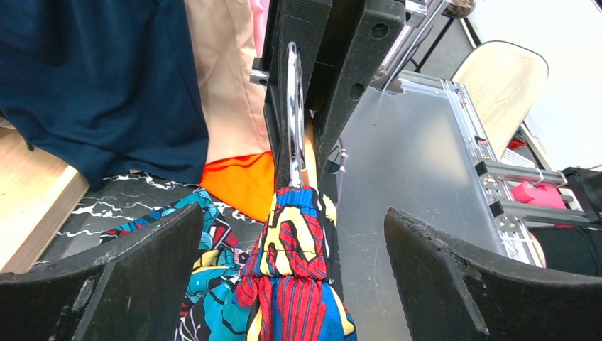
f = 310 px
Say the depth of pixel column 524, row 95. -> Its depth is about 1.169 meters.
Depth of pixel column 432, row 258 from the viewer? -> It's roughly 0.095 meters from the lens.
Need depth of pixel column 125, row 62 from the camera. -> Close to 0.386 meters.
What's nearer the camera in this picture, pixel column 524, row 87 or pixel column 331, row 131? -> I'd say pixel column 331, row 131.
